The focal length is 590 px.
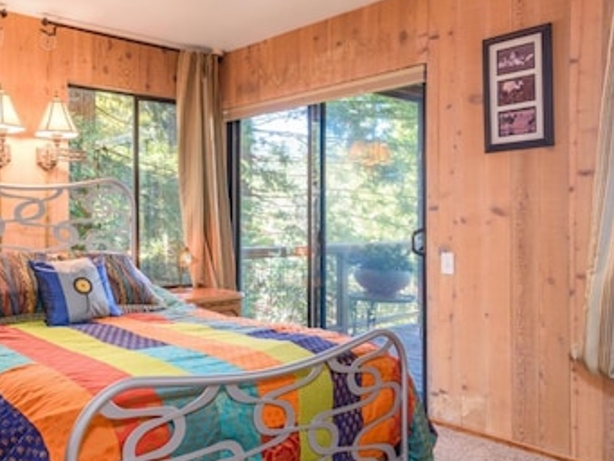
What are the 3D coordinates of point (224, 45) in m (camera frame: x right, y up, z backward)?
(-0.65, 1.43, -4.51)

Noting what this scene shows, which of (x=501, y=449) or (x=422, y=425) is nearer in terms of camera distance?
(x=422, y=425)

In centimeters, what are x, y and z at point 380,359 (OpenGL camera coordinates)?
(27, -50, -241)

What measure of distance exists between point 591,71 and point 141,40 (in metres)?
2.84

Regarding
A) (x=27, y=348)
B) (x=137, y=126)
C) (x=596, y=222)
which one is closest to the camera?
(x=27, y=348)

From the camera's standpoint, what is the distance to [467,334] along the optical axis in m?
3.41

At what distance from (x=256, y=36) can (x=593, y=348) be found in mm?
2916

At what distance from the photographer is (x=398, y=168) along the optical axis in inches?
152

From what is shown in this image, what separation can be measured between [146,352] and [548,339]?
1.97 metres

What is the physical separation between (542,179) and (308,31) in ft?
6.12

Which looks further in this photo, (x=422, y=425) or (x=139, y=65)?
(x=139, y=65)

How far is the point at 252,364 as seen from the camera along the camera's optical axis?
2115 mm

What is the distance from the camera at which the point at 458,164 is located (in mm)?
3423

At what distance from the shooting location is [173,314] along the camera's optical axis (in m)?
3.12

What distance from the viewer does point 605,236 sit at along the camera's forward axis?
2.85 m

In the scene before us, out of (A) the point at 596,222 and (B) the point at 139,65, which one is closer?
(A) the point at 596,222

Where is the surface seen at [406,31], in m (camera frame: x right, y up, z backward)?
(0.56, 1.17, -3.59)

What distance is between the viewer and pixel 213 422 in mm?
1759

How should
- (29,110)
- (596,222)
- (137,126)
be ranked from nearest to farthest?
(596,222)
(29,110)
(137,126)

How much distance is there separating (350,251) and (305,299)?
1.70ft

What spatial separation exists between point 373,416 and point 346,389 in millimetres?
233

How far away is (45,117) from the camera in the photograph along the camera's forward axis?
3501 mm

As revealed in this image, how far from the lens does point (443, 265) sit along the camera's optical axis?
3.50m
